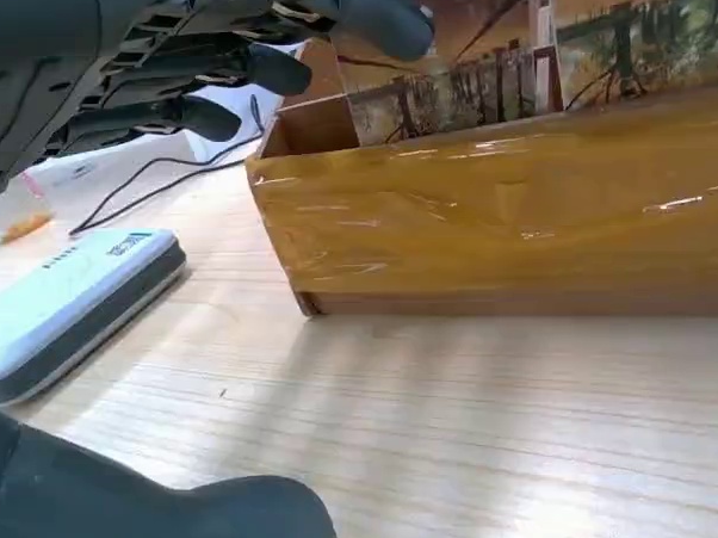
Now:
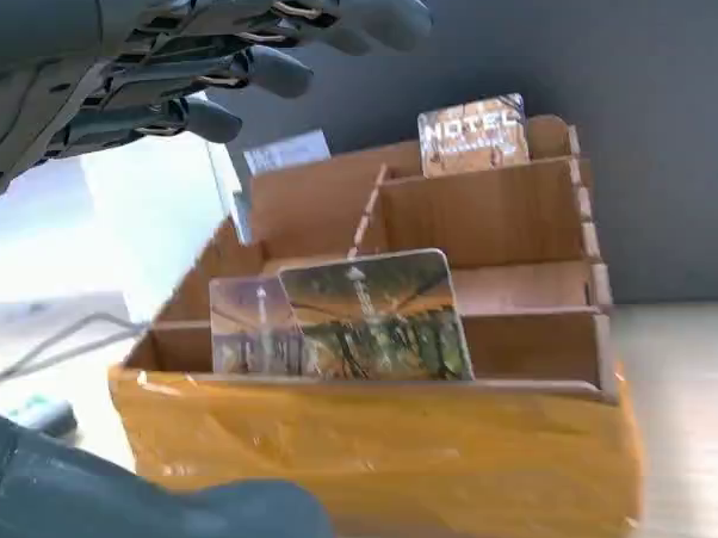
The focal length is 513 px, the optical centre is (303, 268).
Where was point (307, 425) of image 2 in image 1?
[541, 181]
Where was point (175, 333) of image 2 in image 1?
[307, 110]
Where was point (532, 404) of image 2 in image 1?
out of view
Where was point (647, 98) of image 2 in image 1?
out of view
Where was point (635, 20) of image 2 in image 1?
out of view
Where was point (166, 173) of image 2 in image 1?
out of view
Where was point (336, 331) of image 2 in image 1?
[618, 22]
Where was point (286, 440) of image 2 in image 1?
[506, 207]
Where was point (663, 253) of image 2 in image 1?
out of view
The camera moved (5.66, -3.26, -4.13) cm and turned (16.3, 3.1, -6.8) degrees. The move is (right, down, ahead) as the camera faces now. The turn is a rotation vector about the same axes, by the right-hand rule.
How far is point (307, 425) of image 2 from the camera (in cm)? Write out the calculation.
In image 1: (541, 181)
Lens distortion: small
Without the rotation = (541, 181) rotated by (-16.3, -3.1, 6.8) degrees = (508, 355)
Parallax in x = 508 - 307 = 201 px
Pixels from centre = 508 - 303 = 205 px
Depth = (focal length * move right - pixels from centre * move ahead) / parallax = (513 * 5.66 - 205 * (-4.13)) / 201 = (2903.58 - (-846.65)) / 201 = 3750.23 / 201 = 18.7 cm
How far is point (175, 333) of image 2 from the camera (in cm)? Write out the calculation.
In image 1: (307, 110)
Lens distortion: small
Without the rotation = (307, 110) rotated by (-16.3, -3.1, 6.8) degrees = (289, 260)
Parallax in x = 289 - 175 = 114 px
Pixels from centre = 289 - 303 = -14 px
Depth = (focal length * move right - pixels from centre * move ahead) / parallax = (513 * 5.66 - (-14) * (-4.13)) / 114 = (2903.58 - 57.82) / 114 = 2845.76 / 114 = 25.0 cm
